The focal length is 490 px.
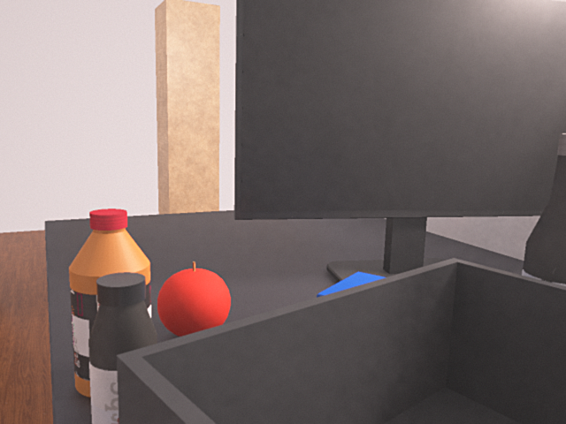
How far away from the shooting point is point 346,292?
33.1 cm

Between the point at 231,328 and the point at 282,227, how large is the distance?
823 mm

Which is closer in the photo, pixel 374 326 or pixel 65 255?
pixel 374 326

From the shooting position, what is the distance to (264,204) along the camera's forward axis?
67.0 centimetres

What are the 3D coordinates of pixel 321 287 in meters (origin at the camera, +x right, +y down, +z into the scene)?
(0.056, 0.109, 0.700)

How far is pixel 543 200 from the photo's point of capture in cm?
75.6

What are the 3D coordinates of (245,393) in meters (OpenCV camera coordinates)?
(-0.022, 0.105, 0.282)

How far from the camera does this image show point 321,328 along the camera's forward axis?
315mm

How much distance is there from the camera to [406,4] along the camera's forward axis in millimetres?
657

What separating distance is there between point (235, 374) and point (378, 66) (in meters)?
0.51

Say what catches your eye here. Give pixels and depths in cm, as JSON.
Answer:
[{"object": "monitor", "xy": [403, 111], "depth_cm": 68.4}, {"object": "bottle", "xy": [116, 336], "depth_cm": 30.4}]

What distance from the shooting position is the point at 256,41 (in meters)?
0.63

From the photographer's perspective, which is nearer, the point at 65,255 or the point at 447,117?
the point at 447,117

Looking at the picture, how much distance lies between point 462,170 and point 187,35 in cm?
193.6

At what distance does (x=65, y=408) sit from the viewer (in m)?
0.40

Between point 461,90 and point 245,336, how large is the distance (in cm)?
56.0

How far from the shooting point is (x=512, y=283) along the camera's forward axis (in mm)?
378

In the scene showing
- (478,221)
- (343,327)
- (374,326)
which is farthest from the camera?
(478,221)
